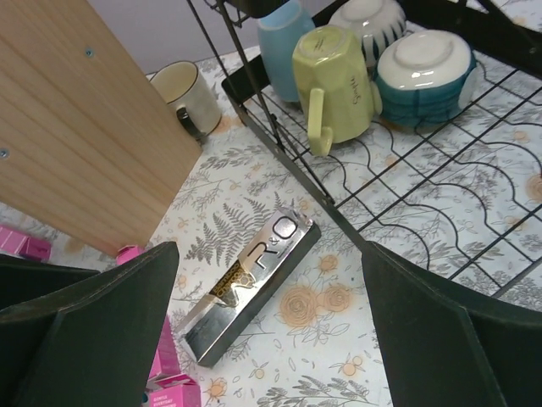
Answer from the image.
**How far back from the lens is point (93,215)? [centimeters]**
37.7

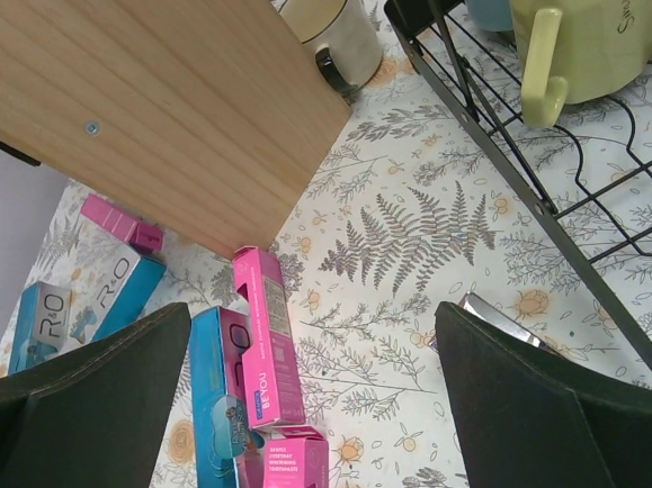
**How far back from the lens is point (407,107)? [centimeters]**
43.6

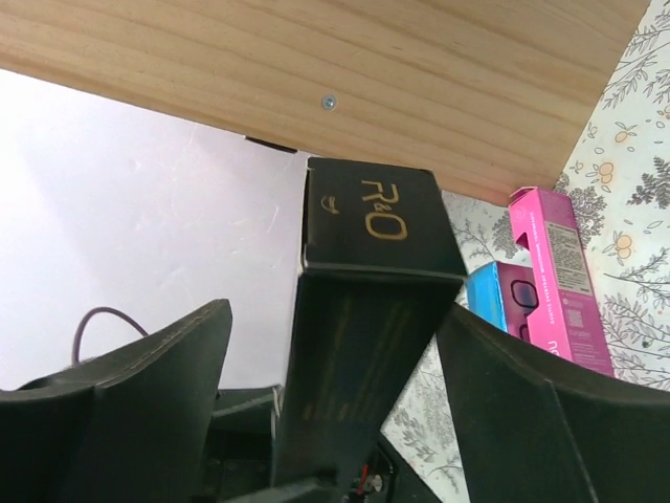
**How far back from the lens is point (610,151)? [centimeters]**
30.1

